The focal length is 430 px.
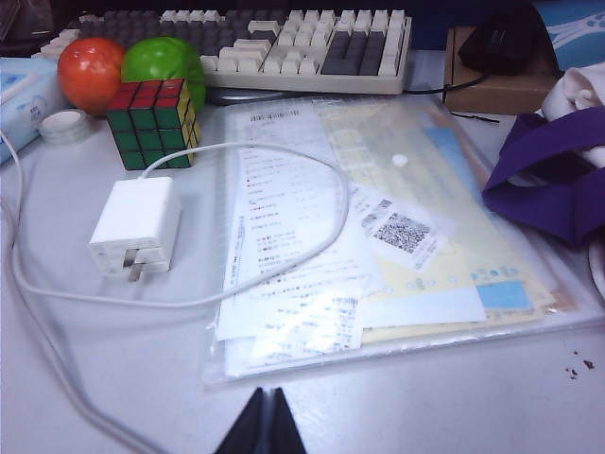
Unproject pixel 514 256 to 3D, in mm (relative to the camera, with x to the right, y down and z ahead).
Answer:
(128, 19, 267)

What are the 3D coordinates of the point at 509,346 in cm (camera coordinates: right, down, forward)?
(10.7, 6.5, 23.0)

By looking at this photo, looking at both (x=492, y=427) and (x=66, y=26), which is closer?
(x=492, y=427)

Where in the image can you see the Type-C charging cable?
[345, 197]

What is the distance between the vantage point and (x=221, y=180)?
355 mm

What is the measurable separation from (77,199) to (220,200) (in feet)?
0.397

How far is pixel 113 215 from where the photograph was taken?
28.6cm

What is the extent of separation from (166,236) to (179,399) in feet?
0.363

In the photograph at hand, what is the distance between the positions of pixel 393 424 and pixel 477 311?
7.9cm

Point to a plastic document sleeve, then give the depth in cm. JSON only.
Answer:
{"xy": [397, 245], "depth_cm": 27.7}

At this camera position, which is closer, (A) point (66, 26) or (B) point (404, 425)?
(B) point (404, 425)

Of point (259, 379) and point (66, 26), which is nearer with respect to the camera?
point (259, 379)

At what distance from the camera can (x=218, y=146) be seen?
38.3cm

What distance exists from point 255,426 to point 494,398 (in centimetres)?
17.4

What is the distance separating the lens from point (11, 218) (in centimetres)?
33.5

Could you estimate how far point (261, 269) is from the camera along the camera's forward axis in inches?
10.68

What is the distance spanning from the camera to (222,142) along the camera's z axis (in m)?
0.403

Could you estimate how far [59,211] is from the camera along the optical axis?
13.45 inches

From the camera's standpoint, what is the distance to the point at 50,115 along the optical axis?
0.429 metres
